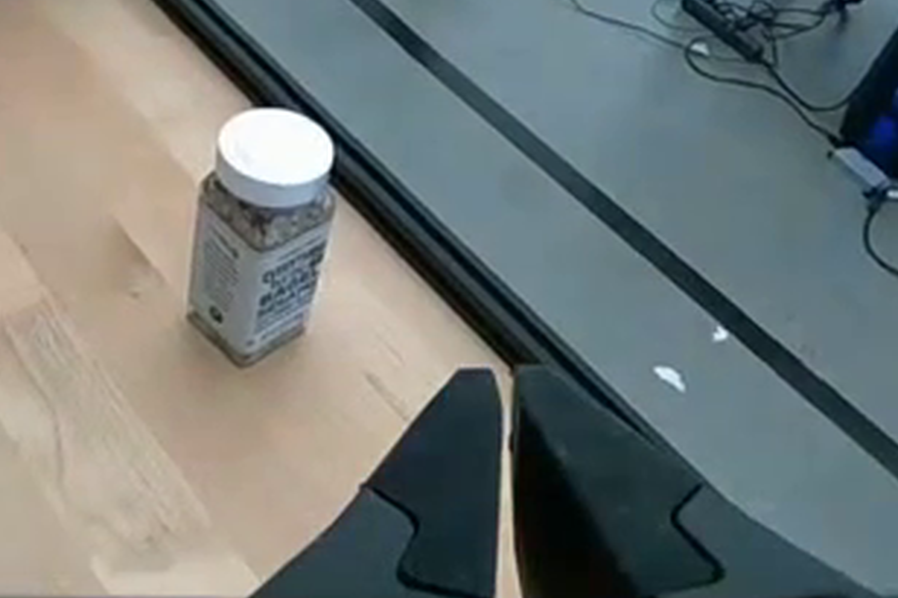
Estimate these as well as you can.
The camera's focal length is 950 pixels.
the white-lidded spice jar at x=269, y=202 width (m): 0.053
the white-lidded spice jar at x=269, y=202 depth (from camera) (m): 0.353
